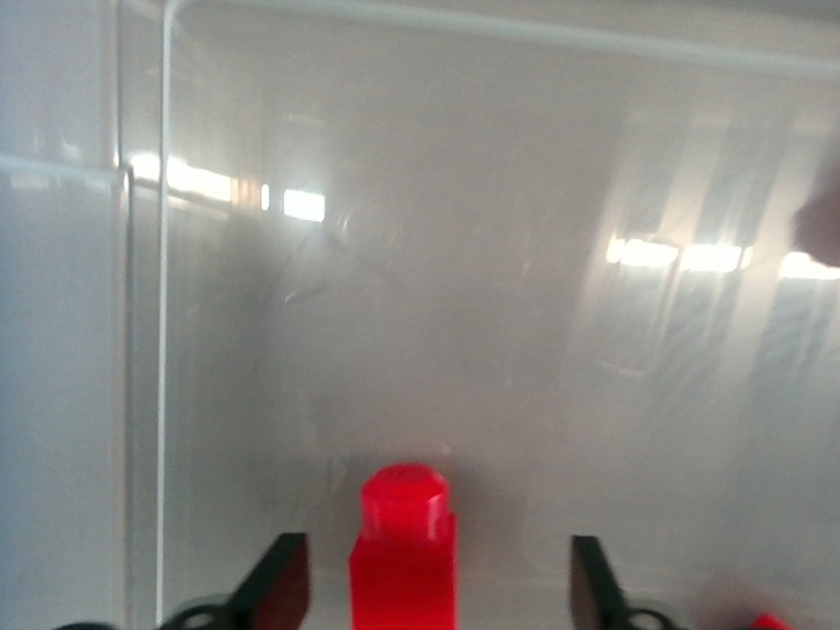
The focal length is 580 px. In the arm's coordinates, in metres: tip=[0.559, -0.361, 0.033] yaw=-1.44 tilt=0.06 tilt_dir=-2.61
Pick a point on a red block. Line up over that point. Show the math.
Red block: at (403, 587)
Spot straight below the gripper: (438, 580)
Error right in the image ≈ -0.010 m
Error up in the image ≈ -0.001 m
Image right, in the arm's axes = (cos(yaw), sin(yaw)) = (cos(-1.44), sin(-1.44)) = (0.130, -0.991)
Image up, in the arm's axes = (-sin(yaw), cos(yaw)) = (0.991, 0.130)
Move = error right * image right + error up * image up = -0.010 * (0.130, -0.991) + (-0.001) * (0.991, 0.130) = (-0.002, 0.010) m
New position = tip + move = (0.559, -0.361) + (-0.002, 0.010) = (0.557, -0.351) m
Length of the move = sqrt((-0.002)^2 + 0.010^2) = 0.010 m
Already lined up (within 0.02 m)? 0.010 < 0.02, so yes
